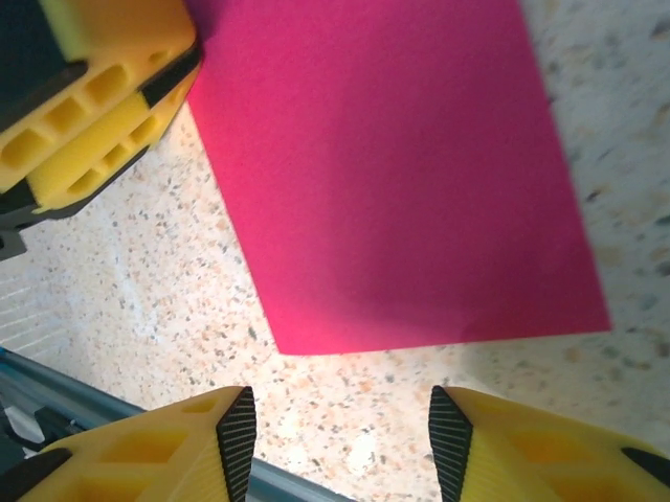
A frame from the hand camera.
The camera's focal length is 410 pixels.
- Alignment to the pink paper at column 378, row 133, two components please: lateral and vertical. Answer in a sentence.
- The planar move that aligns the end effector with the pink paper at column 378, row 133 is 0.008 metres right and 0.056 metres up.
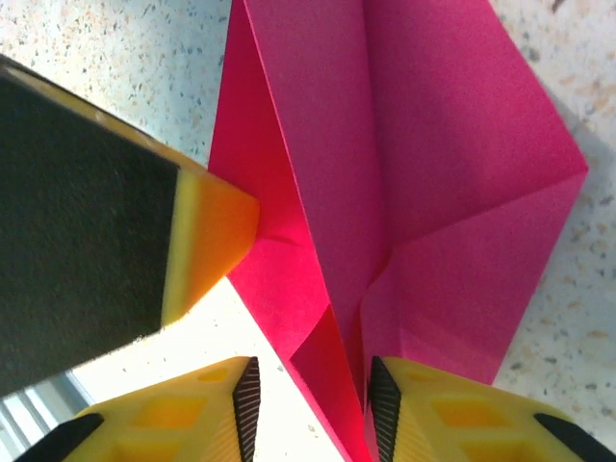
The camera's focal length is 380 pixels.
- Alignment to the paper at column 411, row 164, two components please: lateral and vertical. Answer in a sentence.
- The planar move that aligns the end effector with the paper at column 411, row 164 is 0.028 metres right and 0.043 metres up.
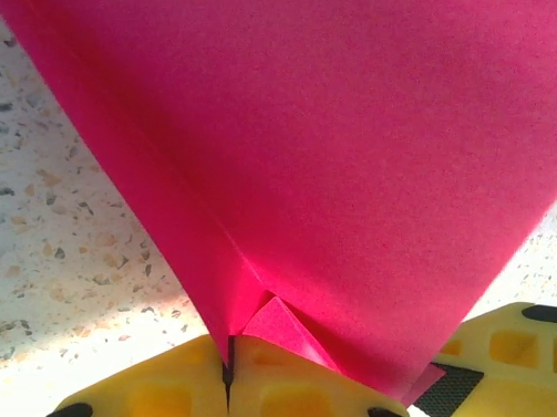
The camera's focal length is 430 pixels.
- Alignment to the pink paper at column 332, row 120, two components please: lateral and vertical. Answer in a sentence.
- The planar move that aligns the end effector with the pink paper at column 332, row 120 is 0.016 metres right and 0.053 metres up.
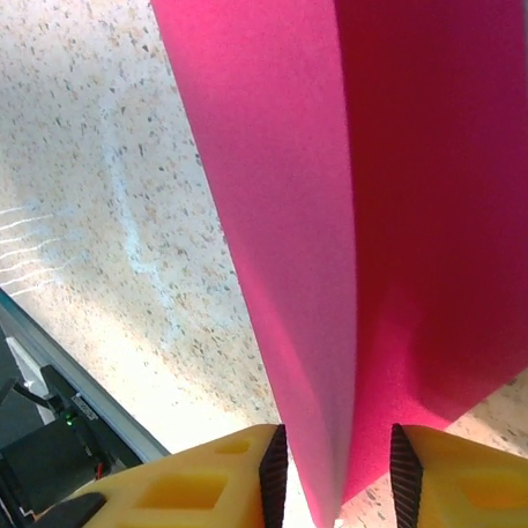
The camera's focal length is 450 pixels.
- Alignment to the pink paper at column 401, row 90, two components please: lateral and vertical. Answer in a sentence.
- The planar move that aligns the end effector with the pink paper at column 401, row 90 is 0.009 metres right and 0.067 metres up.
